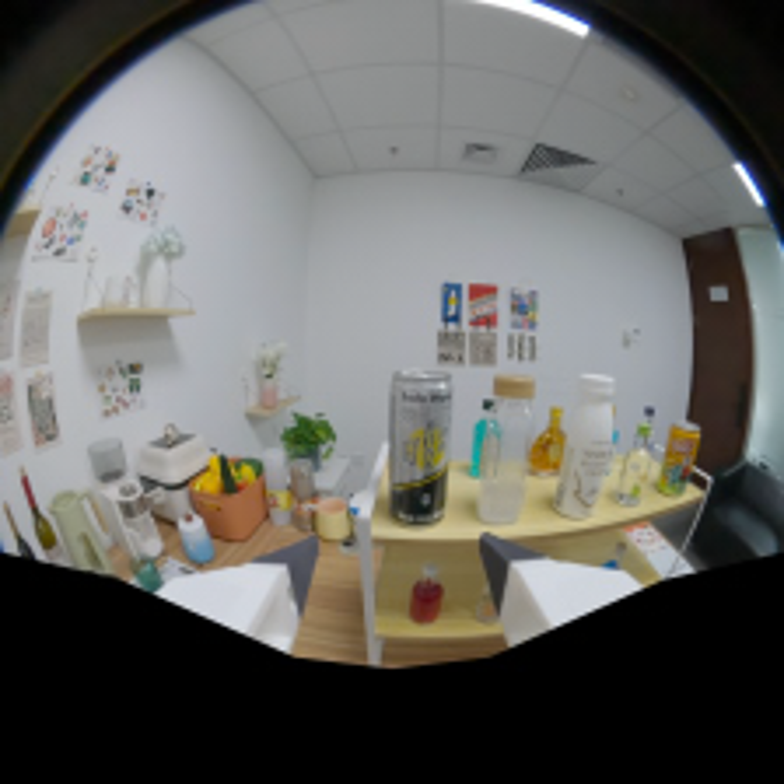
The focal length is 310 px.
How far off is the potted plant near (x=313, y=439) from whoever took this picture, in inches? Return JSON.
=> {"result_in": 56.4}
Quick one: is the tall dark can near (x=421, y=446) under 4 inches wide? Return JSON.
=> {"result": true}
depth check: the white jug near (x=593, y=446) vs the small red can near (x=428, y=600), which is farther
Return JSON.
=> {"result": "small red can"}
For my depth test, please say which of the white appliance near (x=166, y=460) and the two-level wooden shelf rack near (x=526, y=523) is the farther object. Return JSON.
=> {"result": "white appliance"}
